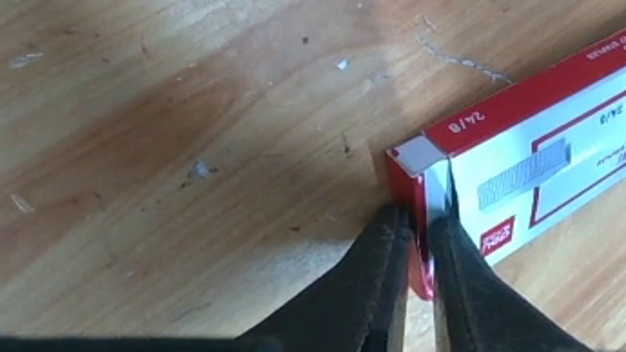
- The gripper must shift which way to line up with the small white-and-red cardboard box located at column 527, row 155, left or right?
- Right
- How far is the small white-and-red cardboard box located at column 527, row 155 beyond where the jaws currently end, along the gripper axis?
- 12 mm
